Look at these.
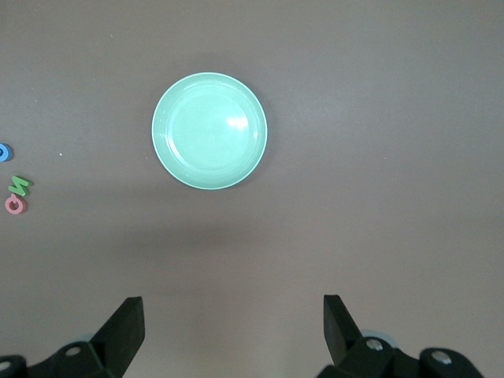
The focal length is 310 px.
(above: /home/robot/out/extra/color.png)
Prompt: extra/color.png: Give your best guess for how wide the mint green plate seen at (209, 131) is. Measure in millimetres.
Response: 199

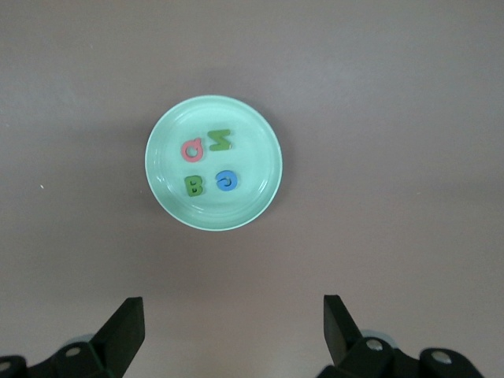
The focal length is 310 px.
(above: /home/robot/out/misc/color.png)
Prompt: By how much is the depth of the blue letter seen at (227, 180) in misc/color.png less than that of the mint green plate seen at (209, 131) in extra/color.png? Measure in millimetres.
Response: 80

